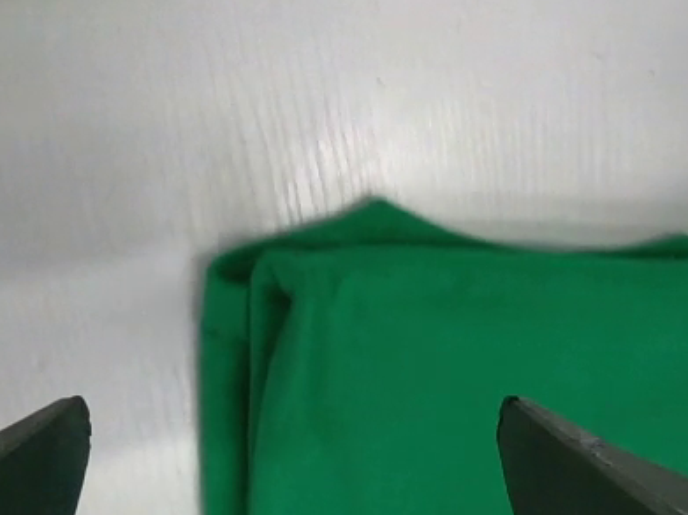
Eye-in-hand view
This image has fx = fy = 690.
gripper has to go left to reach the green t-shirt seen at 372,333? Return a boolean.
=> false
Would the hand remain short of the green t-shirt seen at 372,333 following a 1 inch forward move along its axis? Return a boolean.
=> true
